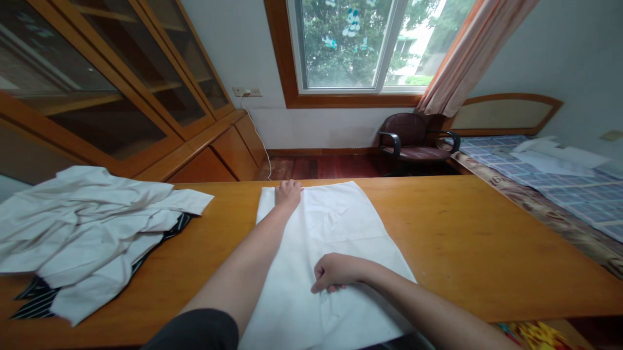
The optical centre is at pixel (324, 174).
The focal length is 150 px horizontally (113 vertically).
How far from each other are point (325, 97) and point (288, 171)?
1033mm

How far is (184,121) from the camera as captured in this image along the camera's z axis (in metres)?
1.42

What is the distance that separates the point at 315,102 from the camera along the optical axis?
4.729 feet

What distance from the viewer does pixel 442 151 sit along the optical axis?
4.675 ft

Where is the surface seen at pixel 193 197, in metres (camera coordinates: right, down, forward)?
(-0.423, 0.099, 0.491)

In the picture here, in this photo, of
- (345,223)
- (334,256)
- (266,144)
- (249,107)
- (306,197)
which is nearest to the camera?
(334,256)

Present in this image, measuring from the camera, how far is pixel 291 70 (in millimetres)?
1214

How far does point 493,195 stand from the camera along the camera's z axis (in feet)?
1.84

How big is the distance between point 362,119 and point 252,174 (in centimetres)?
134.8

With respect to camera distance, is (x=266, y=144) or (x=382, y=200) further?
(x=266, y=144)

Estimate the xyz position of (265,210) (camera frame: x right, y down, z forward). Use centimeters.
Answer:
(-18.9, 15.0, 48.7)

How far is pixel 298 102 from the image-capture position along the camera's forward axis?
1429 millimetres

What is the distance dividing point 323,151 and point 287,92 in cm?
89.0

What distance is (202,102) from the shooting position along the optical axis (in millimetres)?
1013

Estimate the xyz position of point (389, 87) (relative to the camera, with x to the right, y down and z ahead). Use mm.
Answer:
(594, -1060, 1385)

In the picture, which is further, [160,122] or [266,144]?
[266,144]

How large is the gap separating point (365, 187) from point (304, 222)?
0.981 ft

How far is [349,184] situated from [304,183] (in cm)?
17.4

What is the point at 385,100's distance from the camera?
4.788 feet

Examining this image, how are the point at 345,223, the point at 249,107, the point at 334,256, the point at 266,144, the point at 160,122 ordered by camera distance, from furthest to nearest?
the point at 266,144, the point at 249,107, the point at 160,122, the point at 345,223, the point at 334,256

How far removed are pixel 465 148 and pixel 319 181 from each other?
61.79 inches

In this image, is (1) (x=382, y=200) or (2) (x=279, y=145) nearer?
(1) (x=382, y=200)

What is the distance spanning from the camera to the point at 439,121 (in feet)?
4.95
